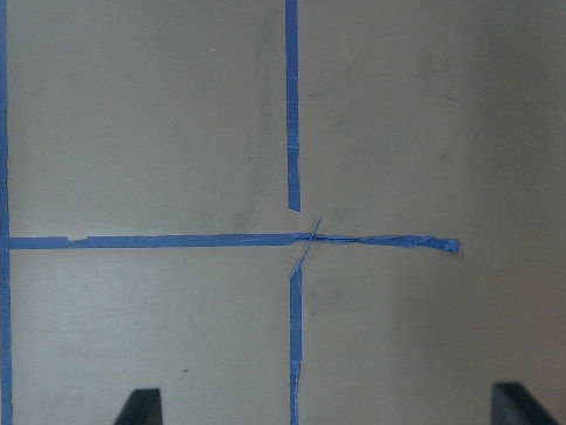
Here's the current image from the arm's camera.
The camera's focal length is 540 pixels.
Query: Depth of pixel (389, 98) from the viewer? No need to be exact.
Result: ~44 centimetres.
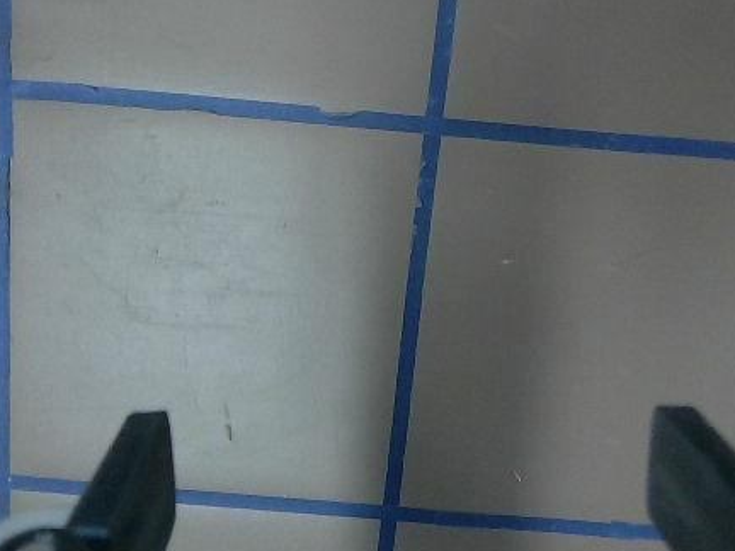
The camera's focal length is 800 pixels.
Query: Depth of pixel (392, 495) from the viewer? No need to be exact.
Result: ~50 centimetres.
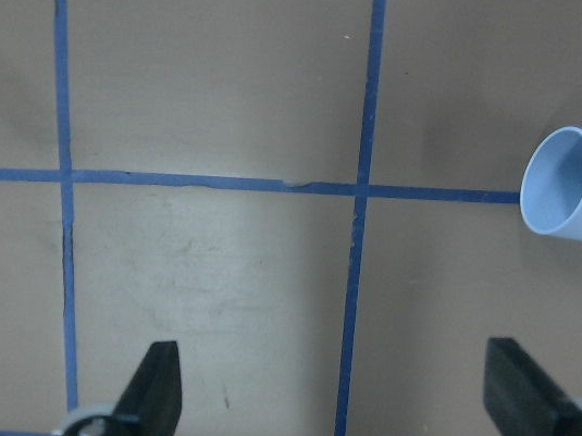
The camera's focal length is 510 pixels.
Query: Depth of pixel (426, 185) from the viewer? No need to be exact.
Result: ~41 centimetres.
